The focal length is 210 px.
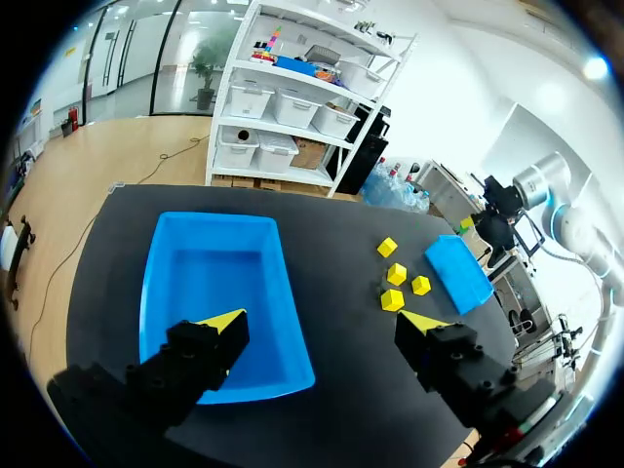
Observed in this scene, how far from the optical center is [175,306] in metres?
0.21

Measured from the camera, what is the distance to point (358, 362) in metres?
0.26

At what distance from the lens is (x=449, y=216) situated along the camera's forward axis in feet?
8.71

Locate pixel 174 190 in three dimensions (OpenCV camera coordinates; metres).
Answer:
(-0.299, -0.097, 0.330)

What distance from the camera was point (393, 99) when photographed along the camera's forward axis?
1.79 meters

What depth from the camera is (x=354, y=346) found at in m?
0.28

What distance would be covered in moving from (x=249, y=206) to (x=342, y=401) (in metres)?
0.38

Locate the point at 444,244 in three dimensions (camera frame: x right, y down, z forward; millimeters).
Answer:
(333, 16, 487)

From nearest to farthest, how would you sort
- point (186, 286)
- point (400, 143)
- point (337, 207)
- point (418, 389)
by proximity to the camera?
point (186, 286)
point (418, 389)
point (337, 207)
point (400, 143)

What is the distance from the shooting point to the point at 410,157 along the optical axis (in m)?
2.42

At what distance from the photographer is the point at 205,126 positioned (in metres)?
1.97

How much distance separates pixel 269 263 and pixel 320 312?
4.23 inches

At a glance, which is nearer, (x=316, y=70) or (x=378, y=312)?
(x=378, y=312)

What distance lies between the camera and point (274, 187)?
1.62 m

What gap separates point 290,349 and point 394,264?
0.29 metres

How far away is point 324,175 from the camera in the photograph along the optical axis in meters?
1.85

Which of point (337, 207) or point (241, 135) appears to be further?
point (241, 135)

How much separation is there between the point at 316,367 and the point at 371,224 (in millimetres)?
382

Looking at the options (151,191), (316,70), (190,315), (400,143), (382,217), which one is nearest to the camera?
(190,315)

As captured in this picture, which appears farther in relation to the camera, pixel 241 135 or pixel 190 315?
pixel 241 135

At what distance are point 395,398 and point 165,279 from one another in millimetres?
380

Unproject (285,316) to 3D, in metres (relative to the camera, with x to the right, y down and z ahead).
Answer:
(-0.042, 0.090, 0.221)

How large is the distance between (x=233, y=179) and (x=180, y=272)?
1435 mm
